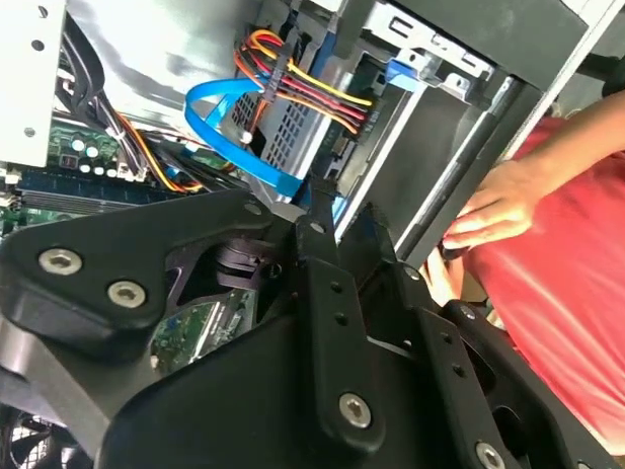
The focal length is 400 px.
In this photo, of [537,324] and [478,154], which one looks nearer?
[478,154]

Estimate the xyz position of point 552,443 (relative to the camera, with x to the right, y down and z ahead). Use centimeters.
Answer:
(4.9, 4.3, 8.1)

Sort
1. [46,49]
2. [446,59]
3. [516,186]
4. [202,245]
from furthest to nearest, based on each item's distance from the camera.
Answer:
[516,186]
[446,59]
[46,49]
[202,245]

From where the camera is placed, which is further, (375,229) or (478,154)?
(478,154)

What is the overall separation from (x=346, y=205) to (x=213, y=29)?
0.560ft

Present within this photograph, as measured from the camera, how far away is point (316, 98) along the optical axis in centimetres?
18.9

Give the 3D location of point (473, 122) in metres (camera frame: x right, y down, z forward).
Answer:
(0.090, -0.063, 0.225)

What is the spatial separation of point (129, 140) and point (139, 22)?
9.0cm

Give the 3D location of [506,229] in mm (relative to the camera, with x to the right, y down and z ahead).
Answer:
(232, -6, 478)

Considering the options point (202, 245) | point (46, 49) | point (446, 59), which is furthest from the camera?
point (446, 59)

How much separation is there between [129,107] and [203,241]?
0.258 metres

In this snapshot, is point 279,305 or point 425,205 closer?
point 279,305

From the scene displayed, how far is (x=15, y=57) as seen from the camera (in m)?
0.125

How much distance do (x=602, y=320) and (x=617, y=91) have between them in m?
0.349

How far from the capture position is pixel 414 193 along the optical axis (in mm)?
263

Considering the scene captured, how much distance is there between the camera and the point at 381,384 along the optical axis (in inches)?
3.11

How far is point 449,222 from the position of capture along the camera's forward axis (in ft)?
0.832

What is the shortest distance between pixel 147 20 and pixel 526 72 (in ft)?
0.788

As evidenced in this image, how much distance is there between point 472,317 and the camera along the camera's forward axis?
0.377 feet

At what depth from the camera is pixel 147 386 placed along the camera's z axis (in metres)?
0.061

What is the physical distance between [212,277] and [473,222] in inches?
17.00

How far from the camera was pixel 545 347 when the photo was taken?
67.3 centimetres

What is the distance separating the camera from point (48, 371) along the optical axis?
2.48 inches
